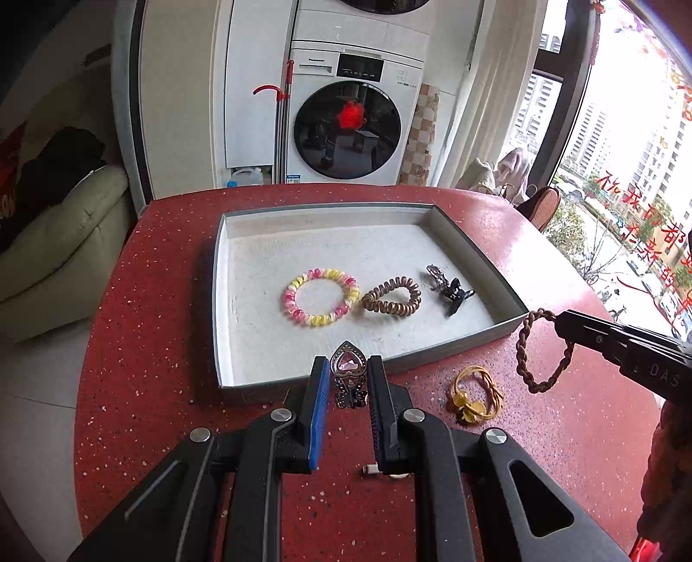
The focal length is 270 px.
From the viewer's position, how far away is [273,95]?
2.809 feet

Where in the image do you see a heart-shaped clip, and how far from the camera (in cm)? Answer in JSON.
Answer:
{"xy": [347, 368], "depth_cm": 12.2}

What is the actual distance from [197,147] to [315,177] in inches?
24.00

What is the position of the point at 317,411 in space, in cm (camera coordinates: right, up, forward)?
(-1.0, -3.6, 7.7)

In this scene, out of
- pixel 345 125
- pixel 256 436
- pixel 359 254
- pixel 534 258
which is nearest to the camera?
pixel 256 436

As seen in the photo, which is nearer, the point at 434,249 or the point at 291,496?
the point at 291,496

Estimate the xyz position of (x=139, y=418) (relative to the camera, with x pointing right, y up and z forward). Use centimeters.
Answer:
(-16.5, -9.7, 14.5)

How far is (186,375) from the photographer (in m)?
0.180

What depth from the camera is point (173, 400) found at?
164 mm

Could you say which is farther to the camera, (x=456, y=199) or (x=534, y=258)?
(x=456, y=199)

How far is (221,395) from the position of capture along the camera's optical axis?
17.5 centimetres

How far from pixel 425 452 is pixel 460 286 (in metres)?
0.262

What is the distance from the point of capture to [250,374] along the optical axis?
19.0 cm

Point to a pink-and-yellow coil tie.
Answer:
[321, 296]

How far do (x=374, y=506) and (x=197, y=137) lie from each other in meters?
0.983

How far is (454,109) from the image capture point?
3.845 ft

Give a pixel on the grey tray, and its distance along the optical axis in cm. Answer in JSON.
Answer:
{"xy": [432, 352], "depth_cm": 20.0}

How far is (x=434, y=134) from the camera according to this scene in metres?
1.188

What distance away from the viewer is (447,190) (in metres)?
0.499

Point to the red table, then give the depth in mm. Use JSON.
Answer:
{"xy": [143, 346], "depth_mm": 187}

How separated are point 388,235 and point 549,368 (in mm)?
263

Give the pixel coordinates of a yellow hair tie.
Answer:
(473, 396)

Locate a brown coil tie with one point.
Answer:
[391,296]
